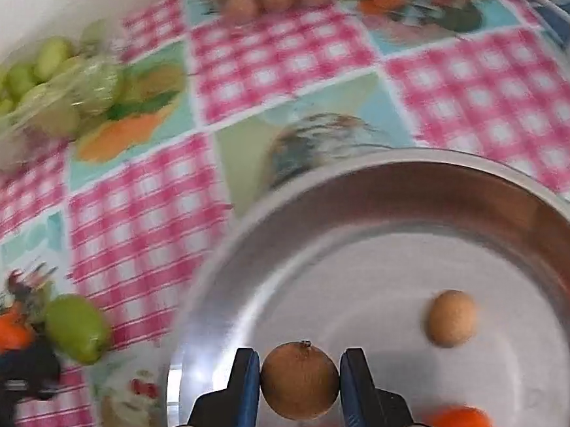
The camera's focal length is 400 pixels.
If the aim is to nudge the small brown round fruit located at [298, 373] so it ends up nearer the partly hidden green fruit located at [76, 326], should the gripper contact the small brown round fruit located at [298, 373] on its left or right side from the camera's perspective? right
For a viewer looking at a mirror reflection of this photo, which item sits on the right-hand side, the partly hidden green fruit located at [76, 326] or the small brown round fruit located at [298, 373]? the partly hidden green fruit
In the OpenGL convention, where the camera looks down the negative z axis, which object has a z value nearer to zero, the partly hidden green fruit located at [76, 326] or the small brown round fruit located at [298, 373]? the small brown round fruit
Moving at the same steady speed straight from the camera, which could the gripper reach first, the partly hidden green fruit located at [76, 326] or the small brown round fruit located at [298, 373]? the small brown round fruit
